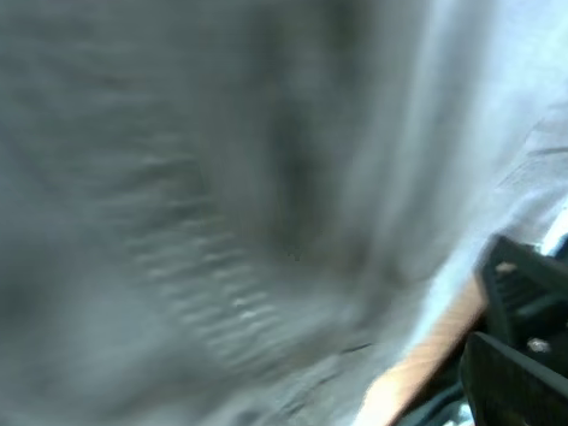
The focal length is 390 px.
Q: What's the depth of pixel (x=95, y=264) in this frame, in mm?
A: 87
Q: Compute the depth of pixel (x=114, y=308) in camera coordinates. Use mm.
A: 97
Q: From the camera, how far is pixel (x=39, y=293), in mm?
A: 82
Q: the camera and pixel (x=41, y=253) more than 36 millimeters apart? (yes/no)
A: yes
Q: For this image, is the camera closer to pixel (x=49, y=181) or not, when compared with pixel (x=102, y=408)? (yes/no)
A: yes
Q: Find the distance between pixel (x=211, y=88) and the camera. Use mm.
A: 82
